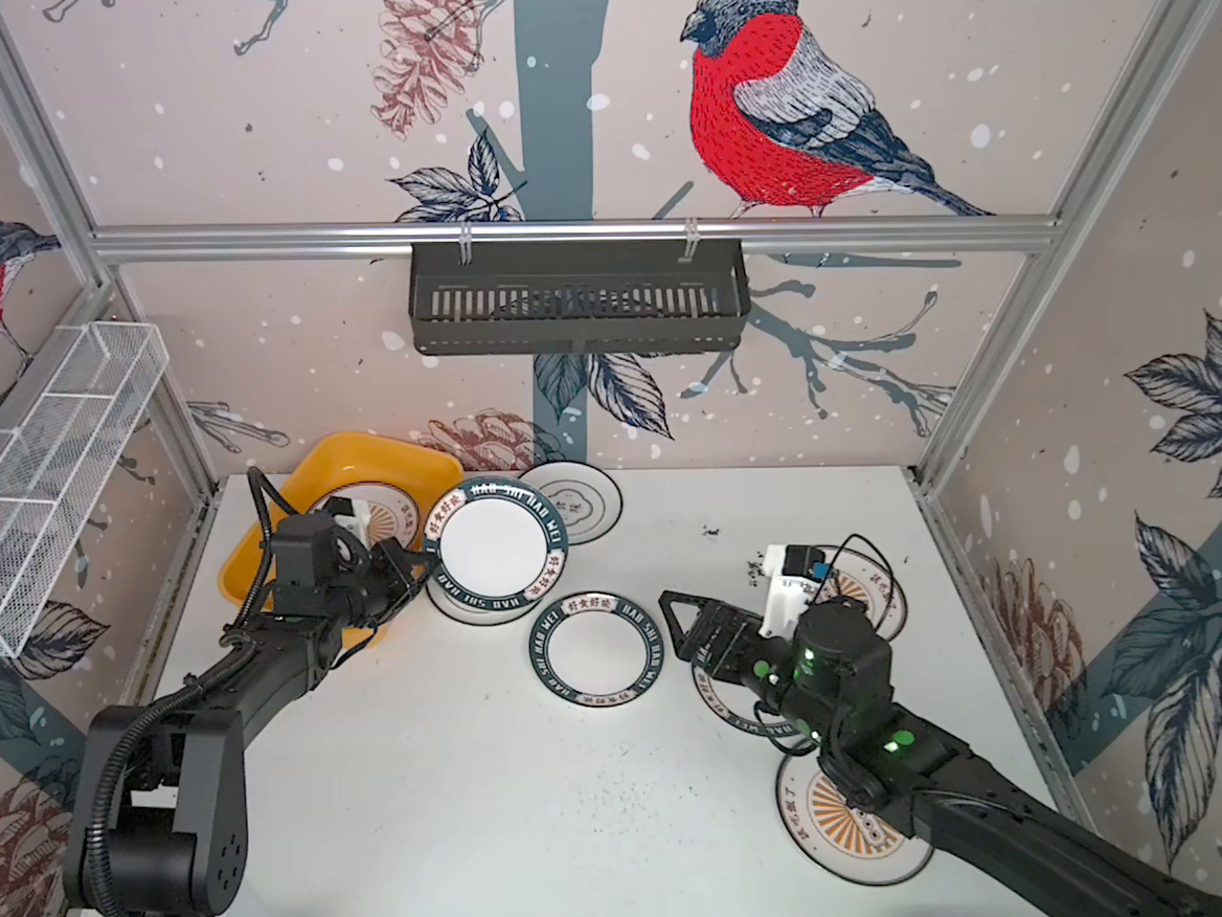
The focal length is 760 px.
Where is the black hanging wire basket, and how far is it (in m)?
(694, 296), 0.957 m
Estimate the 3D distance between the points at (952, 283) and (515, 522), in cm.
66.2
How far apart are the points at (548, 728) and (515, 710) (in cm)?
4.8
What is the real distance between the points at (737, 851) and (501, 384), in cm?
70.5
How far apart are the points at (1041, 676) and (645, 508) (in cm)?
57.9
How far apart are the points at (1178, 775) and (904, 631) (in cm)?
31.4
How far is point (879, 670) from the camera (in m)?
0.585
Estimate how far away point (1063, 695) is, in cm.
96.7
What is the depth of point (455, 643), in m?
1.033
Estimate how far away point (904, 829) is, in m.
0.573
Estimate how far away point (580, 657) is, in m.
1.016
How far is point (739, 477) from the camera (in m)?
1.210
